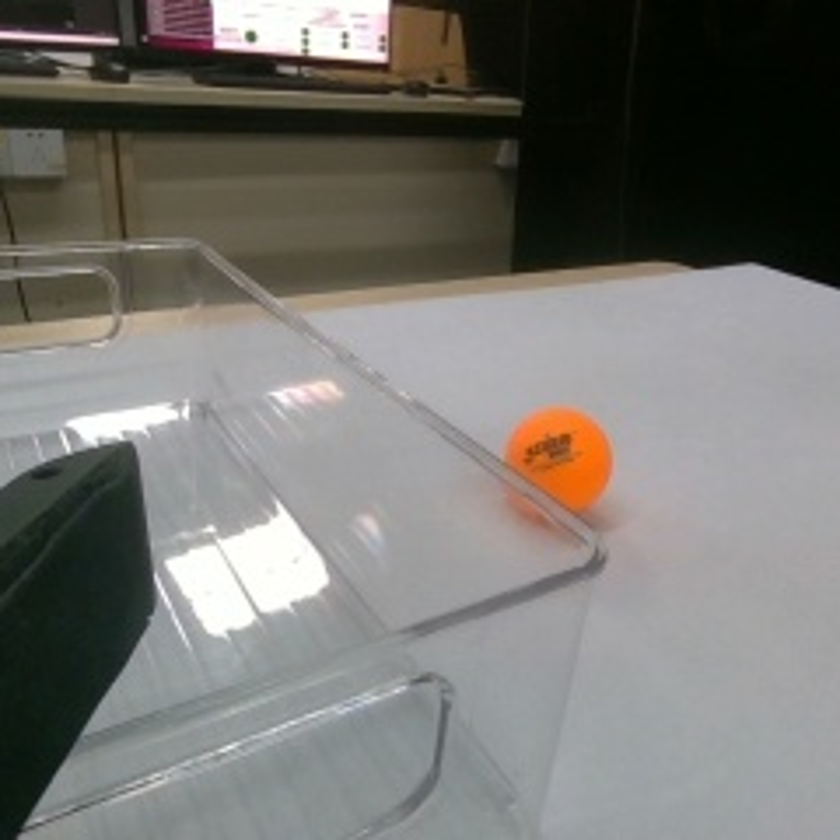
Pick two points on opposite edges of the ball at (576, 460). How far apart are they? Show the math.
Real size ≈ 3.8 cm
Opposite edges: (521, 420), (606, 482)
Apparent size = √((606 - 521)² + (482 - 420)²) = 105 px
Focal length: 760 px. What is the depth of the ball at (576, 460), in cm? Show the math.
Depth = focal length × real size / apparent size = 760 × 3.8 / 105 = 27.5 cm
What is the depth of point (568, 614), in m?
0.13
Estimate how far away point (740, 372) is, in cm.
45.5
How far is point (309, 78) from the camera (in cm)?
175.7
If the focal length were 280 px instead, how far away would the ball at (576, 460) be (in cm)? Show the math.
Depth = focal length × real size / apparent size = 280 × 3.8 / 105 = 10.1 cm
